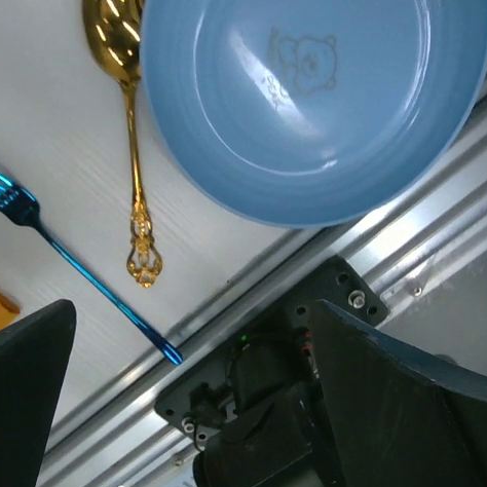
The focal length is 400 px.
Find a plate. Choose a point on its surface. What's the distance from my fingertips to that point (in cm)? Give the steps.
Where the fingertips would meet: at (190, 304), depth ~ 14.9 cm
Plate: at (301, 110), depth ~ 25.7 cm
Forward = object depth - fingertip depth = 25.7 - 14.9 = 10.8 cm
Right of the fingertips ~ 6.9 cm
Down from the fingertips ~ -11.0 cm
Total distance = sqrt(forward**2 + right**2 + down**2) = sqrt(10.8**2 + 6.9**2 + (-11.0)**2) = 16.9 cm
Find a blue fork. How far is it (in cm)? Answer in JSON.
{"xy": [0, 190], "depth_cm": 26.3}
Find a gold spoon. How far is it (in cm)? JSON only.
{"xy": [112, 21], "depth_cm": 21.9}
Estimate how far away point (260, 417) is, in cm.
21.5
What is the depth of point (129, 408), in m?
0.344
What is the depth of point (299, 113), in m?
0.258
